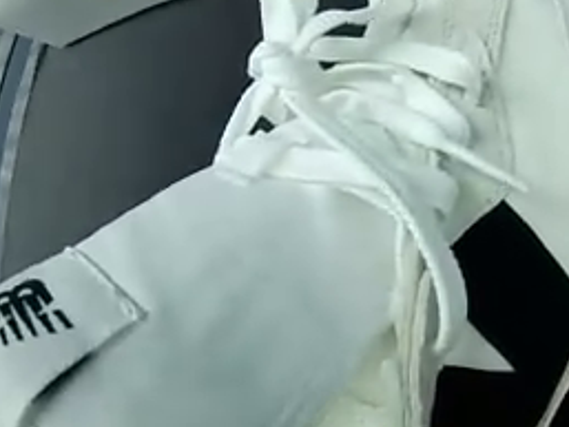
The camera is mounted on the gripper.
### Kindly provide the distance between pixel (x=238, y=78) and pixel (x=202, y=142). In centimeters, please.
4.9 cm

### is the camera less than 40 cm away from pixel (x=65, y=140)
nope

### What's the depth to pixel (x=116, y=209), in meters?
0.388 m

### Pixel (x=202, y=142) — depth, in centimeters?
31.7 cm

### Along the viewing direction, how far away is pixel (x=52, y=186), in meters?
0.509 m

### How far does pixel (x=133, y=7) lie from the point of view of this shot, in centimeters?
40.9 cm

